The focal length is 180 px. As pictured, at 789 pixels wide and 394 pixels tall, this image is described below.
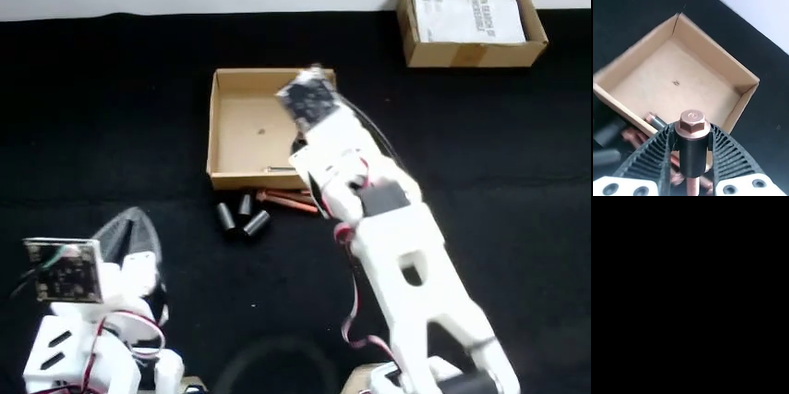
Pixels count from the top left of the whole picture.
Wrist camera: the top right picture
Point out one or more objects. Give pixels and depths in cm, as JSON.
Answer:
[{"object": "sleeved bolt", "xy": [692, 155], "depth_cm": 11.9}]

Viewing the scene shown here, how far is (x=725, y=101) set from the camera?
304 millimetres

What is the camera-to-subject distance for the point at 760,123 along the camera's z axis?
31.1cm

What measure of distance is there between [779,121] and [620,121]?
0.858 ft

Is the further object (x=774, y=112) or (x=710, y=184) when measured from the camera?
(x=774, y=112)

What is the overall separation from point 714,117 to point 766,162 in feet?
0.351

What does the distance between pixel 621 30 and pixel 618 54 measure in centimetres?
4.8

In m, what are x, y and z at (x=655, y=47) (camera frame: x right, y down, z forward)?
(-0.055, -0.079, 0.290)

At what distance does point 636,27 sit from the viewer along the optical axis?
1.033ft

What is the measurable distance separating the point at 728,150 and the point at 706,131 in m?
0.021

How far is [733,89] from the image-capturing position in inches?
12.29

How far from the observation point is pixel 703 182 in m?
0.237

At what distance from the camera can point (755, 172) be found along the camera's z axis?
0.275ft

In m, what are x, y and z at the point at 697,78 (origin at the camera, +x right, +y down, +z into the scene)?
(0.010, -0.032, 0.305)

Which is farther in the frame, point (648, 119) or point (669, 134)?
point (648, 119)

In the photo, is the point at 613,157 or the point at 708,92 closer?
the point at 613,157

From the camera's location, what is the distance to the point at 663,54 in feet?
0.992

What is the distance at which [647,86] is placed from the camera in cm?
27.4
